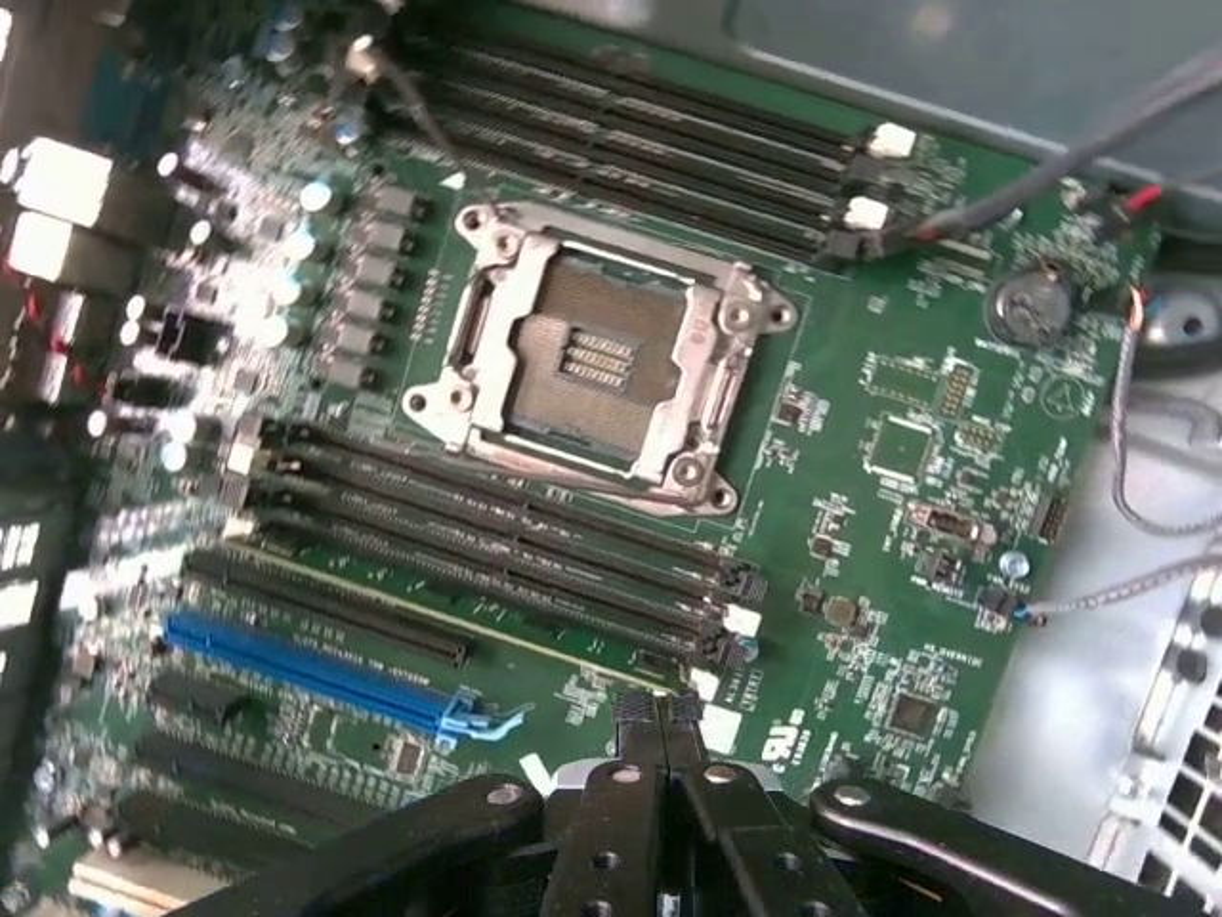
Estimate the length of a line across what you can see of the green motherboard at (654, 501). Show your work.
Physical size ≈ 26.3 cm
Endpoints: (186, 401), (1037, 584)
Apparent size = sqrt((1037 - 186)^2 + (584 - 401)^2) = 870 px
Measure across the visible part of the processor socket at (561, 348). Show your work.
Physical size ≈ 8.3 cm
Endpoints: (457, 317), (735, 400)
Apparent size = sqrt((735 - 457)^2 + (400 - 317)^2) = 290 px
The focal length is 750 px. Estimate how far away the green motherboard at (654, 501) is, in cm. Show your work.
Depth = focal length * physical size / apparent size = 750 * 26.3 / 870 = 22.7 cm
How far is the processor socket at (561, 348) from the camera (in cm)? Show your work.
Depth = focal length * physical size / apparent size = 750 * 8.3 / 290 = 21.5 cm
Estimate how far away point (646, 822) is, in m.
0.089
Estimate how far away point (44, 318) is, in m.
0.217
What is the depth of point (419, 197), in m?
0.219
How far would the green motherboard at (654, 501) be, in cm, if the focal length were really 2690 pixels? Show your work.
Depth = focal length * physical size / apparent size = 2690 * 26.3 / 870 = 81.3 cm
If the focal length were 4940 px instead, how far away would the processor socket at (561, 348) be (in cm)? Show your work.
Depth = focal length * physical size / apparent size = 4940 * 8.3 / 290 = 141.4 cm
